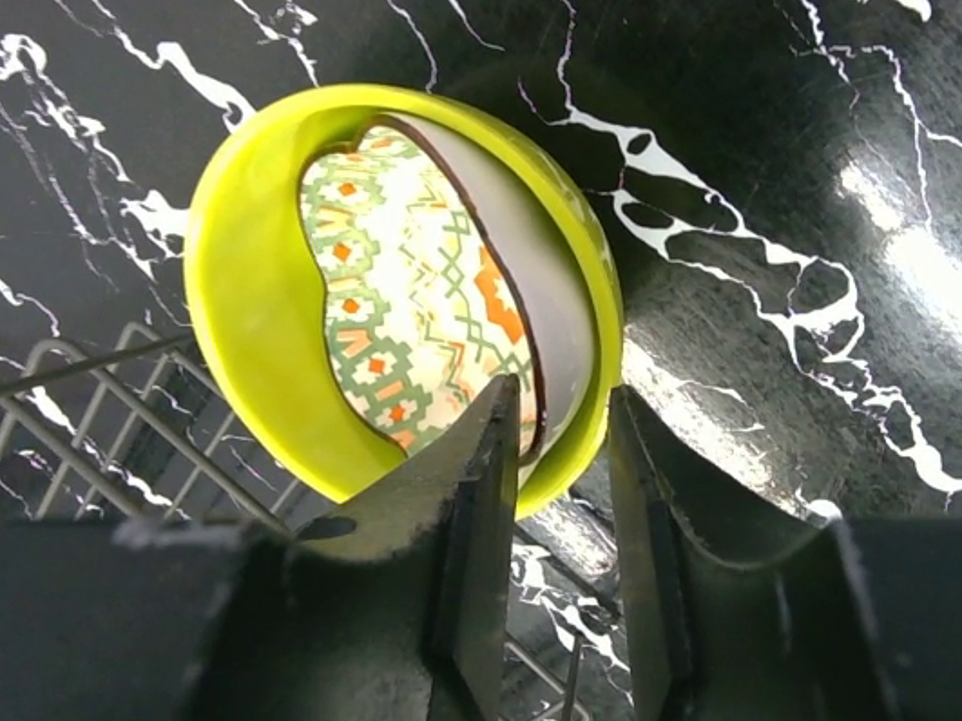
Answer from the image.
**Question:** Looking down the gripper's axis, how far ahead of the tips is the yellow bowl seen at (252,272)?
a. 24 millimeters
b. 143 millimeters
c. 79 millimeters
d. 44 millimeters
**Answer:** d

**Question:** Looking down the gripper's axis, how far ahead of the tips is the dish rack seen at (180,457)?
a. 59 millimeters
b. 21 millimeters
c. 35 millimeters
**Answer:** a

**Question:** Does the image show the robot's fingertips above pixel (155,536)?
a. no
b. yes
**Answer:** b

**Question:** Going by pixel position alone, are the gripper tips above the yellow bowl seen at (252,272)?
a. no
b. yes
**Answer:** a

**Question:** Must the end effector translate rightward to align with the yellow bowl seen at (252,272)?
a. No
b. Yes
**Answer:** a

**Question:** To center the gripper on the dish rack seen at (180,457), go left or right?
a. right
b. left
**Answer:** b

